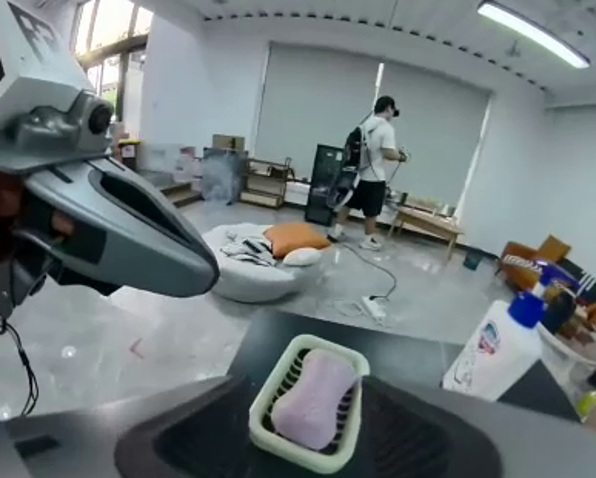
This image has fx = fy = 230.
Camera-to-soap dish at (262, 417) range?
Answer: Approx. 0.15 m
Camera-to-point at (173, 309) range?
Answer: Approx. 1.21 m
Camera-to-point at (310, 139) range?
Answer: Approx. 3.32 m
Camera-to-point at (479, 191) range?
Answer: Approx. 2.85 m
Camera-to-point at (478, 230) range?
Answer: Approx. 2.99 m
